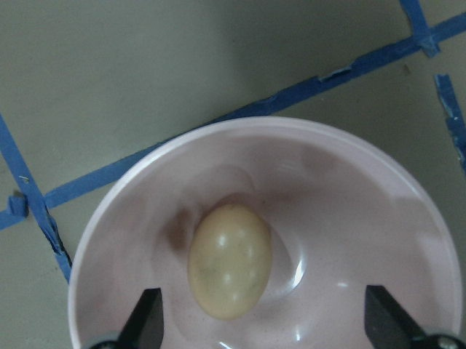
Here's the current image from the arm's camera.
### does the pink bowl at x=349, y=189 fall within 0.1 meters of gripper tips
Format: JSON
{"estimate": true}

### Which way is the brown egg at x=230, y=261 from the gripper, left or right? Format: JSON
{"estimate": "left"}

